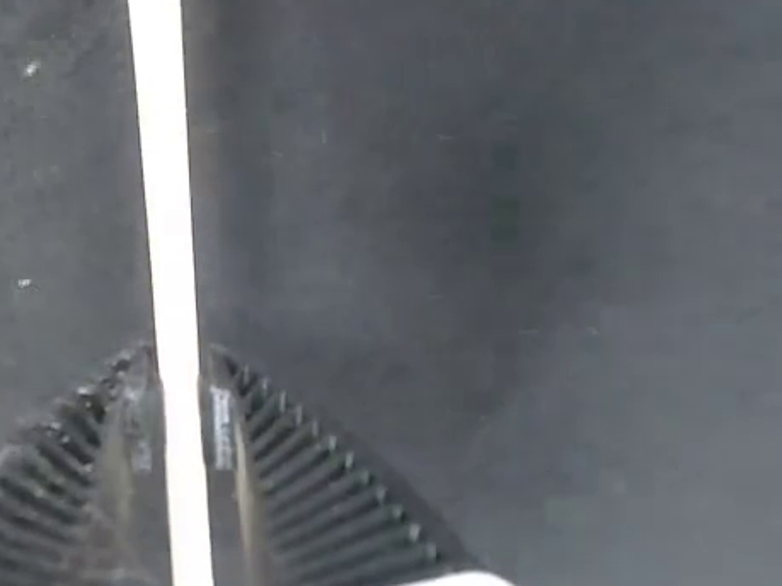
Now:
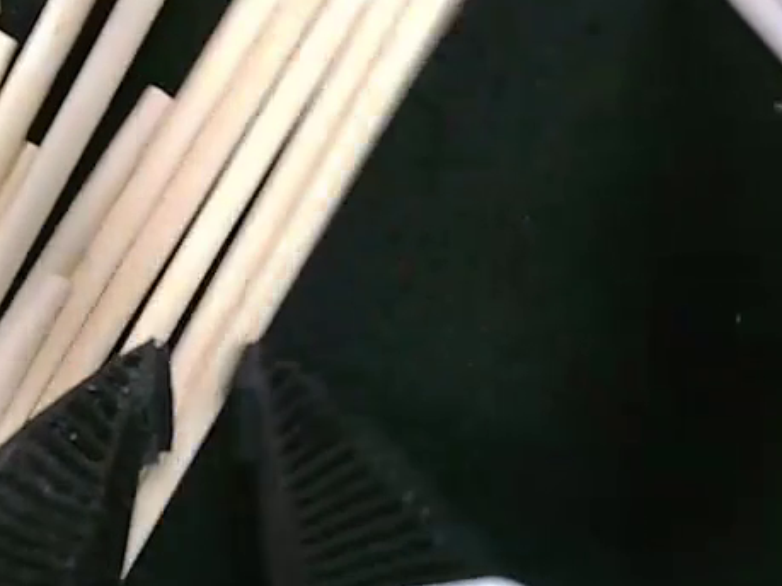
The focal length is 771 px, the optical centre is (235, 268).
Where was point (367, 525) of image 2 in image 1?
on the gripper
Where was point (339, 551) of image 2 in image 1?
on the gripper
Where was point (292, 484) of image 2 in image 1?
on the gripper
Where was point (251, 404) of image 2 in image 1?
on the gripper
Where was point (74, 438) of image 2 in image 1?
on the gripper
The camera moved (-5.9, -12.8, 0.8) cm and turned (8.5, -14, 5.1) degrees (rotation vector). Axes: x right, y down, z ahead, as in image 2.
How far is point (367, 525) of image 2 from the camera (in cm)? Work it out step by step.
Match in image 1: it moves with the camera, so can't triangulate
Depth ≈ 9.1 cm
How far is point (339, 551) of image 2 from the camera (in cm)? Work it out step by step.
Match in image 1: it moves with the camera, so can't triangulate
Depth ≈ 8.8 cm
